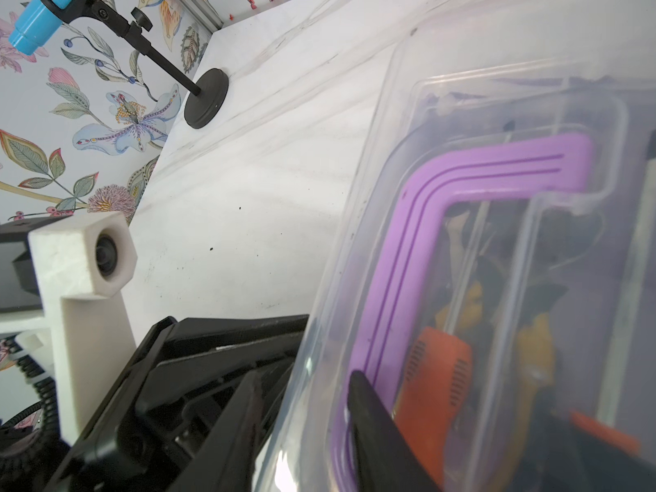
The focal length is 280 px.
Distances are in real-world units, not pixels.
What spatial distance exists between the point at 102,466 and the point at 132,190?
62.9cm

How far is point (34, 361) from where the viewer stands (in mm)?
113

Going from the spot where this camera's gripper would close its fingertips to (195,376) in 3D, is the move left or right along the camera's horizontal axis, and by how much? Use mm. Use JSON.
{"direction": "left", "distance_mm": 48}

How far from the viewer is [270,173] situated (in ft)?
1.133

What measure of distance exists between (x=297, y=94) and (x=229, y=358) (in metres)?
0.335

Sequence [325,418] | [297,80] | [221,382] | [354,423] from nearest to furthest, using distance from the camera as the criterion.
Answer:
[354,423] < [325,418] < [221,382] < [297,80]

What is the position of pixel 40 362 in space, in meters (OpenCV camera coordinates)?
(-0.130, 0.049, 0.114)

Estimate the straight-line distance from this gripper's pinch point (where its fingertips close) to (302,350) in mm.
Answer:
22

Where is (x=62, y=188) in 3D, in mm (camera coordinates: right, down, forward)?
(-515, -104, 481)

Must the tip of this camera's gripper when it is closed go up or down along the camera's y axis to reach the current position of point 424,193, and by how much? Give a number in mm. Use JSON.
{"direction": "up", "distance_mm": 64}

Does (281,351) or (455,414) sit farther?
(281,351)

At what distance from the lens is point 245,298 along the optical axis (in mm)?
310

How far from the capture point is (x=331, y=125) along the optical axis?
1.025 feet

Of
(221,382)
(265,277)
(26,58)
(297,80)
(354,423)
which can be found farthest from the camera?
(26,58)

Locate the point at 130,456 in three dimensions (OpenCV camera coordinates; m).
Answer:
(-0.075, 0.074, 0.100)

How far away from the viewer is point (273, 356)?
0.131m

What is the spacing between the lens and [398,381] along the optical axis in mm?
96

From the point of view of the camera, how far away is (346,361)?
0.344ft

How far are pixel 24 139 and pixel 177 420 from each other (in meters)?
0.610

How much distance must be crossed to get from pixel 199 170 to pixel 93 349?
0.383 m

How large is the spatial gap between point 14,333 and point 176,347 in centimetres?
6.6

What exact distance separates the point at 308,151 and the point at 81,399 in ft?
0.920

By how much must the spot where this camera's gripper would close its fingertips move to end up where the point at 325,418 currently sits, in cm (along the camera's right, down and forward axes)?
(0.9, 1.2, 0.6)

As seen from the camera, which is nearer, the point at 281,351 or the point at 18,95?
the point at 281,351

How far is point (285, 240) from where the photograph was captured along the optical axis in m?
0.303

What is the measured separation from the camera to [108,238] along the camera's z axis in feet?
0.368
